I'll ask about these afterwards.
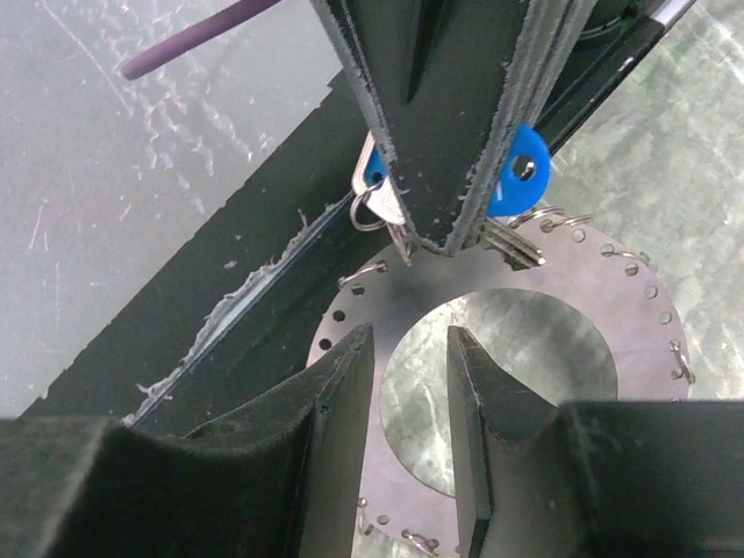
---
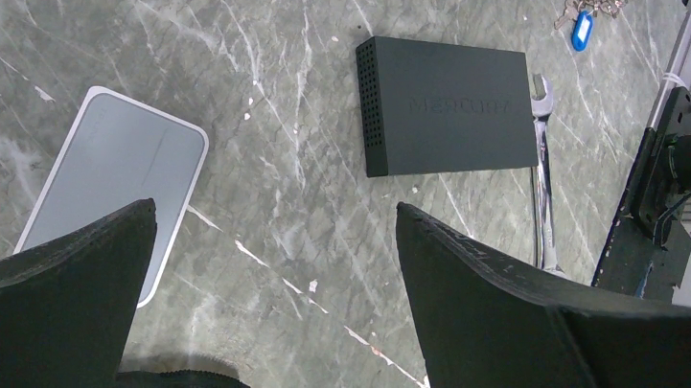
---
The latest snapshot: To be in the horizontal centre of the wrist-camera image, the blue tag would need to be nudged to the left.
